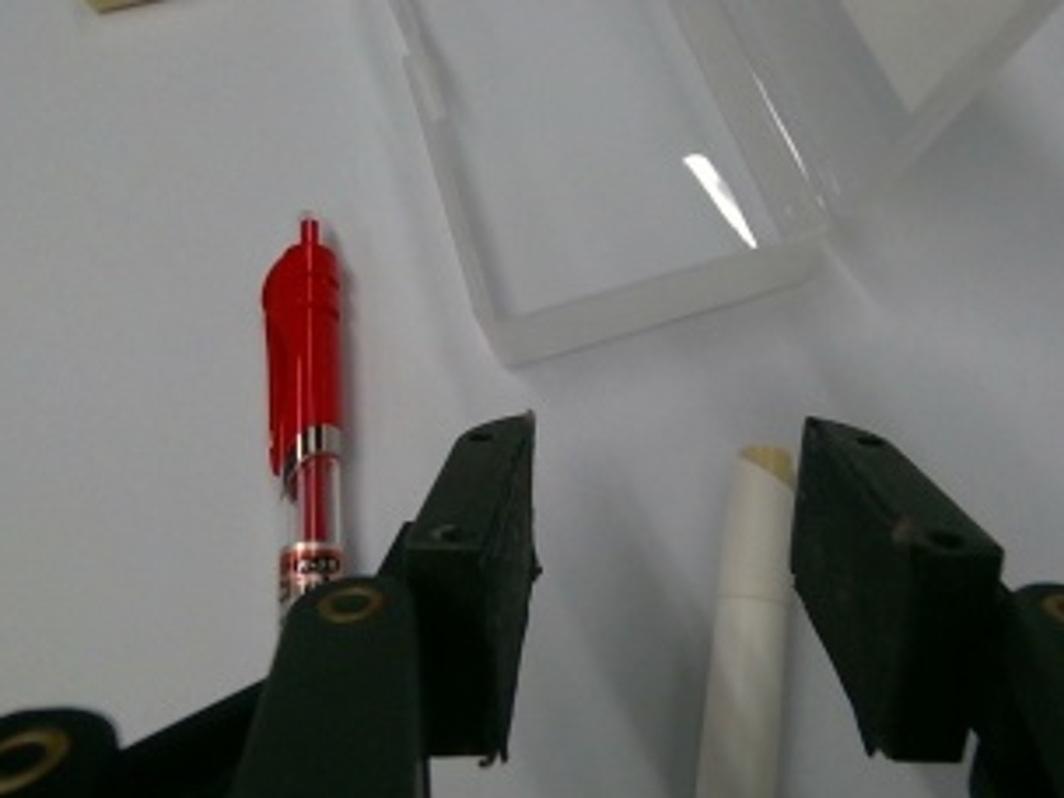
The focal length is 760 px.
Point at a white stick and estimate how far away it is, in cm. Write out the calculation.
Location: (743, 684)
Endpoints: (713, 639), (790, 647)
Apparent size = sqrt((790 - 713)^2 + (647 - 639)^2) = 77 px
Real size: about 1.3 cm
Distance = focal length * real size / apparent size = 760 * 1.3 / 77 = 12.8 cm
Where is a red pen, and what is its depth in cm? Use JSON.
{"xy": [306, 397], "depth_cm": 15.2}
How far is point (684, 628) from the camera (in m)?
0.141
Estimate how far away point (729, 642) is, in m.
0.131
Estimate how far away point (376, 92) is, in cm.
19.2
